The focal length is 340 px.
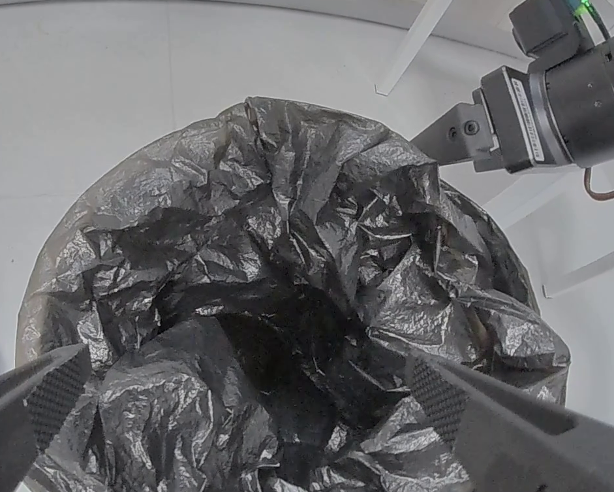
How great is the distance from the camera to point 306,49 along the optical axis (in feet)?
2.004

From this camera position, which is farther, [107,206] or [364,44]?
[364,44]

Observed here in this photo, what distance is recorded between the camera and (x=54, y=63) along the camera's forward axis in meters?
0.401

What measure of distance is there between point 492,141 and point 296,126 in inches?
3.89

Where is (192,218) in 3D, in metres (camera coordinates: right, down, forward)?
(-0.057, -0.013, 0.162)

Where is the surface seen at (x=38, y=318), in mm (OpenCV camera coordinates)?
(-106, 34, 110)

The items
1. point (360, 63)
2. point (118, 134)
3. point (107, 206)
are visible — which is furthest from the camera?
point (360, 63)

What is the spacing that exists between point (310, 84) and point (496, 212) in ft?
1.317

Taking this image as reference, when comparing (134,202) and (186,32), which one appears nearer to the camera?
(134,202)

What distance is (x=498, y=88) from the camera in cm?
14.3

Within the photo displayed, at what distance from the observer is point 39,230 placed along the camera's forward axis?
32.6 centimetres

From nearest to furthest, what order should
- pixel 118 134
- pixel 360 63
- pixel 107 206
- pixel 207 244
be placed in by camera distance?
pixel 107 206 → pixel 207 244 → pixel 118 134 → pixel 360 63

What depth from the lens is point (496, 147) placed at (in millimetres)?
155

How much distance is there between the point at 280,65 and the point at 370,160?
0.496 m

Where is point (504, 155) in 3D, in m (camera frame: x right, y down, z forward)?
(0.096, -0.039, 0.150)

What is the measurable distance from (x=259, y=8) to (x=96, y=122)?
0.460 metres

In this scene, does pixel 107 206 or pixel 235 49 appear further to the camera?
pixel 235 49

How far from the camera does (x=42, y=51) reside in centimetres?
39.8

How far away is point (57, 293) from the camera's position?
0.116m

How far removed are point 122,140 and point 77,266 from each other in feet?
1.178

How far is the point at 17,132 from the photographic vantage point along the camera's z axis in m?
0.346

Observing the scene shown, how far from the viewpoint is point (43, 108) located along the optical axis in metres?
0.372

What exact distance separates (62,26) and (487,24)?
1.037m
